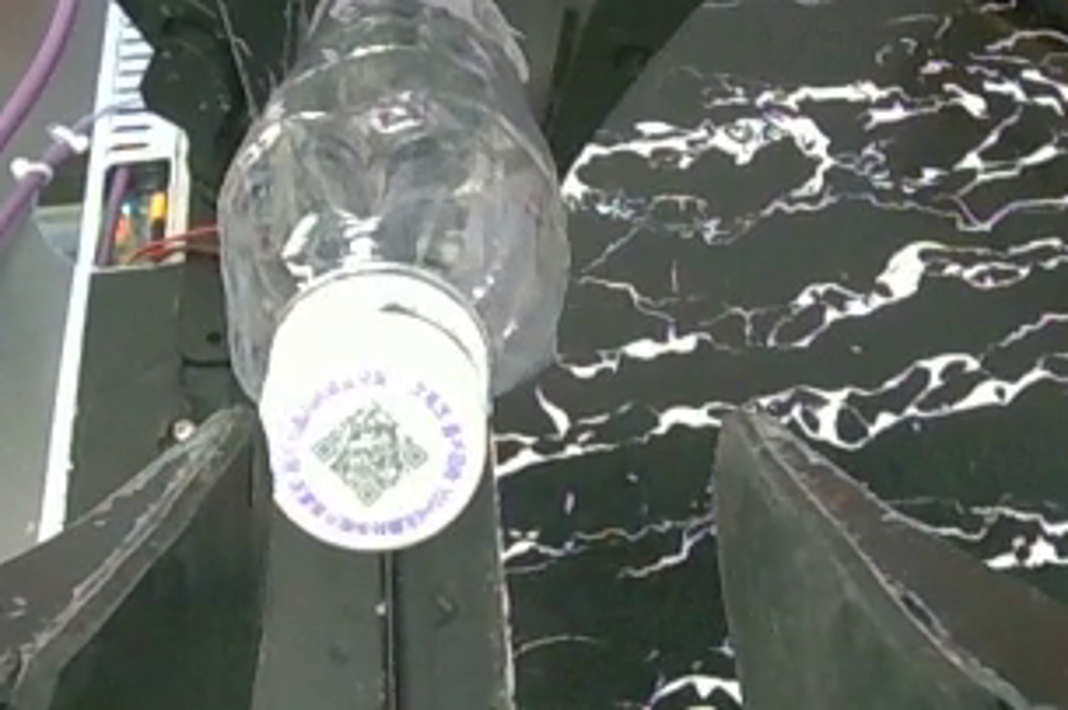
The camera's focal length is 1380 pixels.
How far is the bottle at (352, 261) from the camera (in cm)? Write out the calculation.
Actual size ≈ 5.5 cm
Edges: (226, 275), (564, 240)
Size in the image = √((564 - 226)² + (275 - 240)²) = 340 px
Depth = focal length × actual size / size in the image = 1380 × 5.5 / 340 = 22.3 cm
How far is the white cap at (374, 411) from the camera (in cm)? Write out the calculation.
Actual size ≈ 3.8 cm
Edges: (374, 271), (374, 550)
Size in the image = 550 - 271 = 279 px
Depth = focal length × actual size / size in the image = 1380 × 3.8 / 279 = 18.8 cm
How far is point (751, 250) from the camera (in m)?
0.579
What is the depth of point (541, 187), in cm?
22.9
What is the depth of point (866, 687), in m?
0.087
